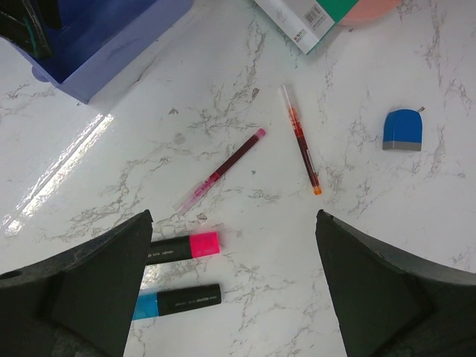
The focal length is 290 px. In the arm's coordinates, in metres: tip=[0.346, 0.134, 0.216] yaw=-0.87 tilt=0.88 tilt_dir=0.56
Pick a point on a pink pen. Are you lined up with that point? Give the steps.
Pink pen: at (198, 191)
Going straight down, the gripper lands at: (205, 197)
Gap right in the image ≈ -0.008 m
Gap up in the image ≈ 0.008 m
Image right, in the arm's axes = (cos(yaw), sin(yaw)) = (cos(-0.87), sin(-0.87)) = (0.645, -0.764)
Image up, in the arm's axes = (-sin(yaw), cos(yaw)) = (0.764, 0.645)
Move = gap right × image right + gap up × image up = -0.008 × (0.645, -0.764) + 0.008 × (0.764, 0.645) = (0.001, 0.011) m
New position = tip + move = (0.346, 0.134) + (0.001, 0.011) = (0.347, 0.145) m
Length of the move = √(0.001² + 0.011²) = 0.011 m
Lined up (within 0.02 m)? 0.011 < 0.02, so yes
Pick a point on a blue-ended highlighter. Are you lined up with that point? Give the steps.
Blue-ended highlighter: at (166, 303)
Going straight down, the gripper lands at: (205, 197)
Gap right in the image ≈ -0.045 m
Gap up in the image ≈ -0.119 m
Image right, in the arm's axes = (cos(yaw), sin(yaw)) = (cos(-0.87), sin(-0.87)) = (0.645, -0.764)
Image up, in the arm's axes = (-sin(yaw), cos(yaw)) = (0.764, 0.645)
Move = gap right × image right + gap up × image up = -0.045 × (0.645, -0.764) + (-0.119) × (0.764, 0.645) = (-0.120, -0.042) m
New position = tip + move = (0.346, 0.134) + (-0.120, -0.042) = (0.226, 0.092) m
Length of the move = √((-0.120)² + (-0.042)²) = 0.127 m
Lined up (within 0.02 m)? 0.127 ≥ 0.02, so no
